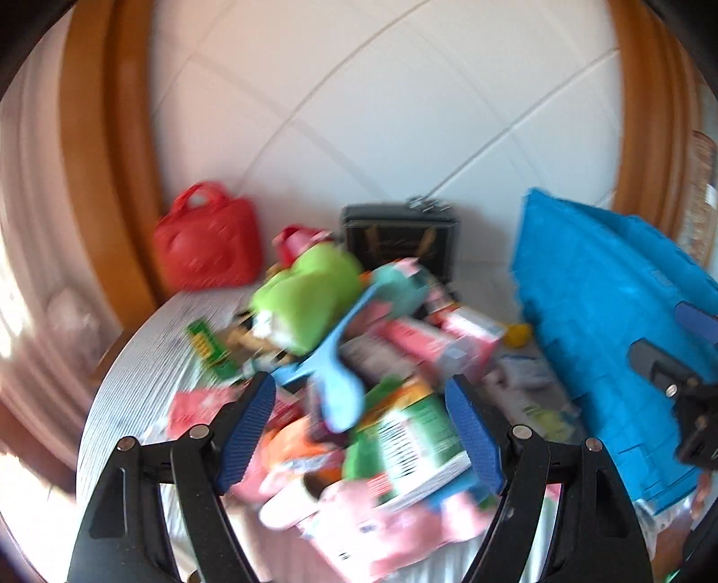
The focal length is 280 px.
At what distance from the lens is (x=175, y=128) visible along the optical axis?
0.557 m

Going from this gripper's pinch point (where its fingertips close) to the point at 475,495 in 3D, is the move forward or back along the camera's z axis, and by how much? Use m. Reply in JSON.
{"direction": "forward", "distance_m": 0.048}

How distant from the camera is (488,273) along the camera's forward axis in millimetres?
738

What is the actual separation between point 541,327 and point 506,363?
10.2 cm

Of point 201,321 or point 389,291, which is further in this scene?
point 201,321

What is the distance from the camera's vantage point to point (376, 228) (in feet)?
2.037

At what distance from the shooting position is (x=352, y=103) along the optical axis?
56.1cm

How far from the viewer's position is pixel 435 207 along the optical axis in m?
0.649

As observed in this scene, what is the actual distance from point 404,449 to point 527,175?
2.630 feet

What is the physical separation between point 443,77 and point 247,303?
77.6 cm

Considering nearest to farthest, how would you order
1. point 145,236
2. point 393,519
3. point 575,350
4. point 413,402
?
1. point 393,519
2. point 413,402
3. point 575,350
4. point 145,236

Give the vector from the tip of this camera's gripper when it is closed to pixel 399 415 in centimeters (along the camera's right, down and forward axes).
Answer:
(4.1, 7.7, 12.6)

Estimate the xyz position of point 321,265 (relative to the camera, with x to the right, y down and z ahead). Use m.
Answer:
(-0.060, -0.064, 0.458)

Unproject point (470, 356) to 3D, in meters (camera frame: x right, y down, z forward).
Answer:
(0.169, 0.081, 0.389)

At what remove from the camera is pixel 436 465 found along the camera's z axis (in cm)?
17.2

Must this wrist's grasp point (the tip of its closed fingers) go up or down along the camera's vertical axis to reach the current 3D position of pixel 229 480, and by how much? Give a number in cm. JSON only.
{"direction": "down", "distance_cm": 2.0}

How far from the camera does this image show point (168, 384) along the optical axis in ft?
1.471

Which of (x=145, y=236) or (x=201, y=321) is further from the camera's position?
(x=145, y=236)

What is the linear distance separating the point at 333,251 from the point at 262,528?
1.497ft

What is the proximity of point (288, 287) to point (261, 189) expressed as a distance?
441 mm

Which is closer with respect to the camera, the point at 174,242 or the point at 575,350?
the point at 575,350

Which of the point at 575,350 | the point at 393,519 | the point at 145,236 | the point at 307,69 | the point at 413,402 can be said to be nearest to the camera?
the point at 393,519

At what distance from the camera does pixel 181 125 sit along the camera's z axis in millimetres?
555

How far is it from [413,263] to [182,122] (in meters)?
0.761

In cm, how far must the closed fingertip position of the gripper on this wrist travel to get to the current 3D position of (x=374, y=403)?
19.6

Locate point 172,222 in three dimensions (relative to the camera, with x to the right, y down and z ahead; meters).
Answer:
(-0.484, -0.212, 0.580)

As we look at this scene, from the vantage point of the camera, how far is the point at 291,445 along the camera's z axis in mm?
293
